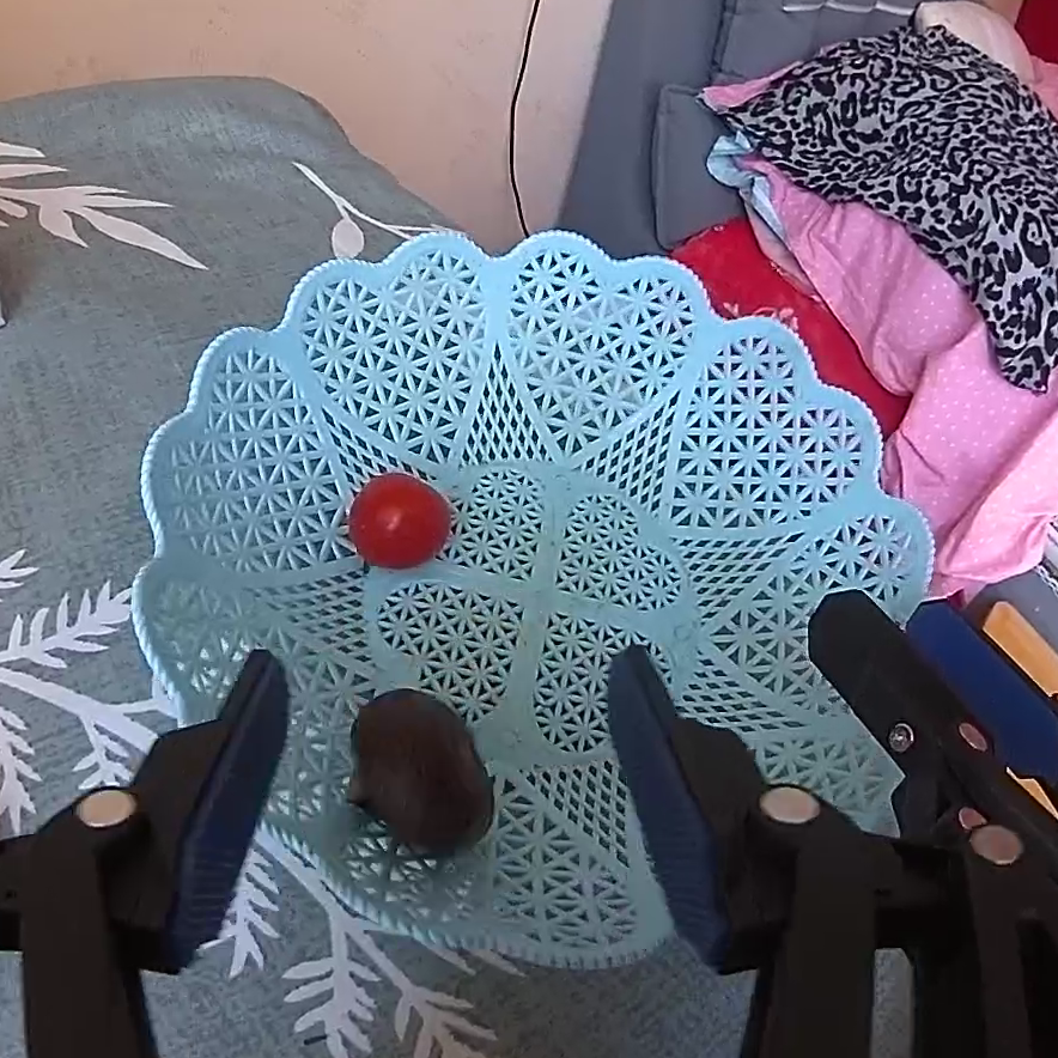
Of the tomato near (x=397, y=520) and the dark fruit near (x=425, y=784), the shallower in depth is the dark fruit.
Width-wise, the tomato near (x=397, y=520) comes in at 1.1 in.
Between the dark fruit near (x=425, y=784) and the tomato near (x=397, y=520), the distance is 3.3 in.
